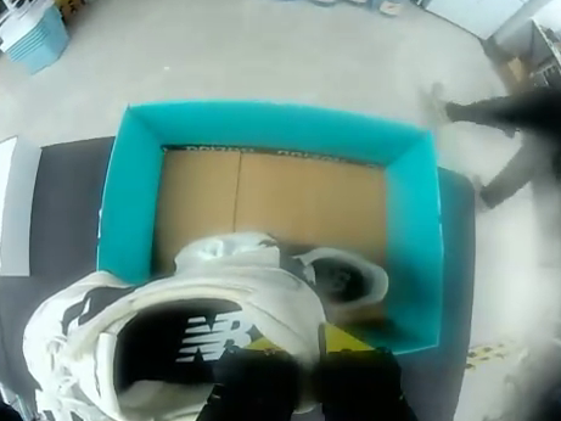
Query: Distance of the point at 456,38 from the lens?
Result: In camera coordinates, the point at 456,38 has a depth of 161 cm.
Query: I'm trying to tell which is farther from the camera, the point at 400,254 or the point at 127,48.
Result: In terms of distance to the camera, between the point at 400,254 and the point at 127,48 the larger belongs to the point at 127,48.
Query: Estimate the camera's range to the point at 116,96.
Result: The distance from the camera to the point at 116,96 is 129 cm.
Query: please estimate depth for the point at 519,302
Result: Along the camera's viewing axis, the point at 519,302 is 119 cm out.
Query: How much is the distance from the point at 330,97 to the point at 400,254?
Result: A straight line from the point at 330,97 to the point at 400,254 would be 124 cm long.
Query: Judge whether the point at 330,97 lies more than 70 cm away from the camera.
Result: Yes
